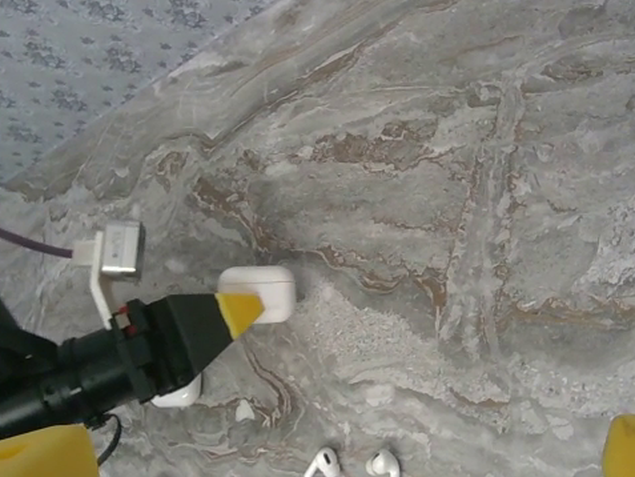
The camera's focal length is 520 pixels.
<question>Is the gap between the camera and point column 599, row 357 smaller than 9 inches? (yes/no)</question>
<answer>no</answer>
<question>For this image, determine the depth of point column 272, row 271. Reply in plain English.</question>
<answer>It's roughly 16.1 inches from the lens.</answer>
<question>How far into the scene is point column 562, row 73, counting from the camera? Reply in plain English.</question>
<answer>It's about 13.9 inches away.</answer>
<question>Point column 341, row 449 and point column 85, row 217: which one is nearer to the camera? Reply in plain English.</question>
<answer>Closer: point column 341, row 449</answer>
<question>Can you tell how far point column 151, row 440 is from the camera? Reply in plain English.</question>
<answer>I'd say 19.9 inches.</answer>
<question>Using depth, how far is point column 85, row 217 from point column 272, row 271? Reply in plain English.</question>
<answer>Straight line: 15.0 inches.</answer>
